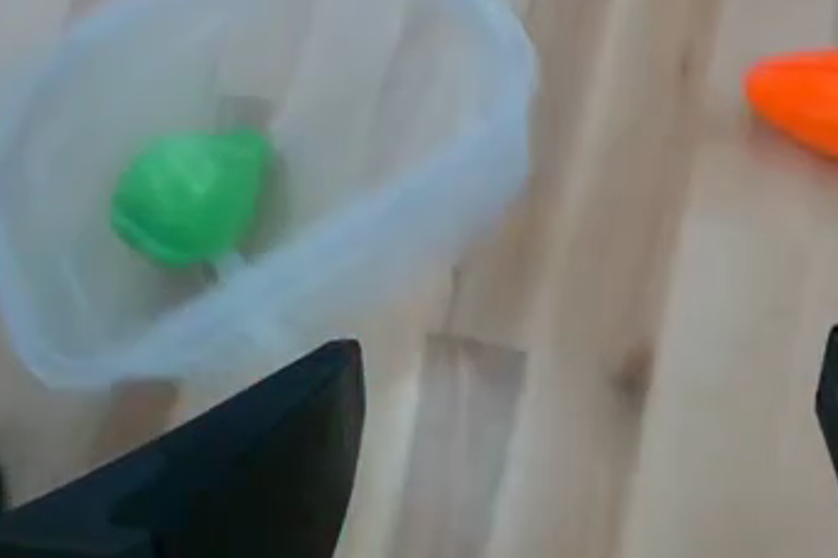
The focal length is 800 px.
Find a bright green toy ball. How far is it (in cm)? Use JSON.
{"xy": [190, 188], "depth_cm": 28.1}
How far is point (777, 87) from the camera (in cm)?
27.2
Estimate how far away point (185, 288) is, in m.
0.314
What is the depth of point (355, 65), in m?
0.338
